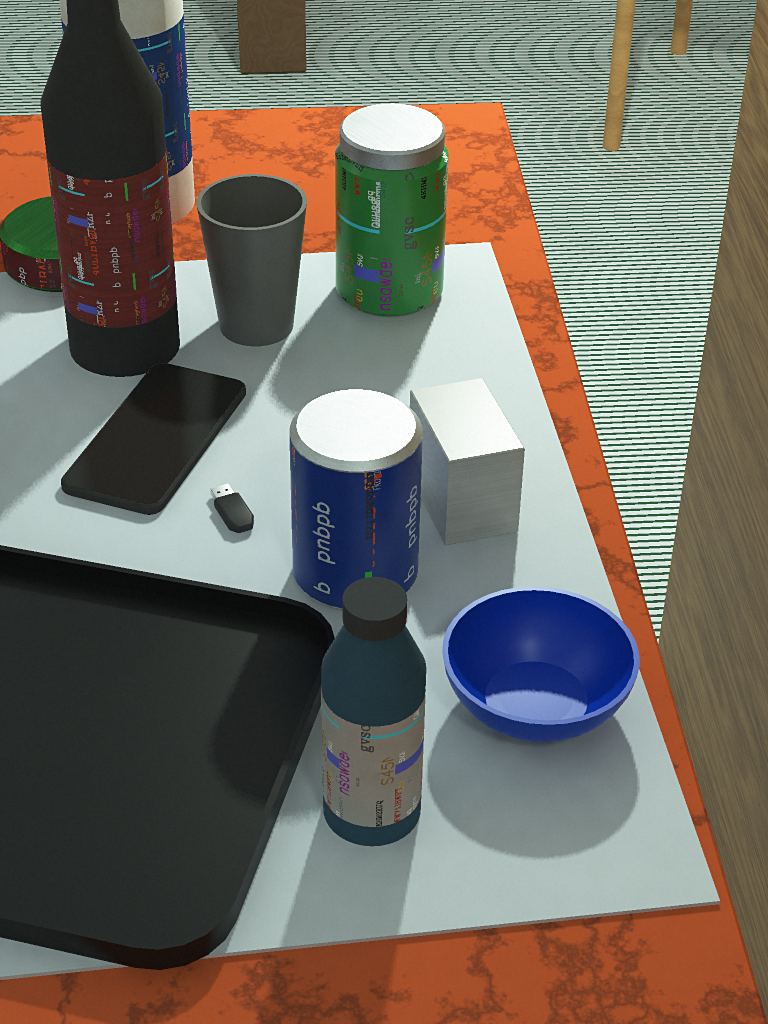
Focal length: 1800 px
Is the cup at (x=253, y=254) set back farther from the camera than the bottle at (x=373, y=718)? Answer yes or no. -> Yes.
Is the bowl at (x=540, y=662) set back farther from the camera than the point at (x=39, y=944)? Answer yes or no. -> Yes.
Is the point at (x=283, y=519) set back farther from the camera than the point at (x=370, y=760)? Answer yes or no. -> Yes.
